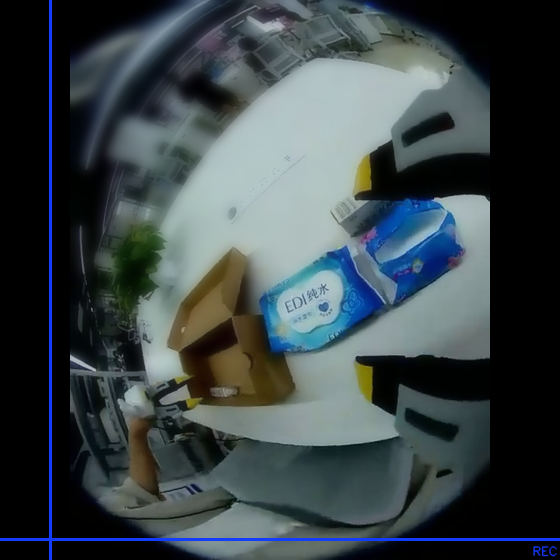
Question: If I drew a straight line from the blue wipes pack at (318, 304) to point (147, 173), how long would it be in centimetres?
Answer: 595.9

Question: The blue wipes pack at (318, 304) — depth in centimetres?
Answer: 25.3

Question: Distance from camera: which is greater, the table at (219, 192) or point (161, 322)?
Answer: point (161, 322)

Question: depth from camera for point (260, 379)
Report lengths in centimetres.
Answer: 25.7

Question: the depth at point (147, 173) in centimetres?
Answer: 367.4

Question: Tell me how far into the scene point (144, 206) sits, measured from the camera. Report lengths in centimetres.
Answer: 428.4

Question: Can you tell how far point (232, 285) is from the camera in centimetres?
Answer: 31.4

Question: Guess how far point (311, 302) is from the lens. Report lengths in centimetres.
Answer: 26.0

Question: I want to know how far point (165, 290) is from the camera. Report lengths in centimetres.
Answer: 80.6

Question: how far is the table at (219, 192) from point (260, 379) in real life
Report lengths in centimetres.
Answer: 56.8

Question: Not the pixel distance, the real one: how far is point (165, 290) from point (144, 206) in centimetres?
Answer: 546.1

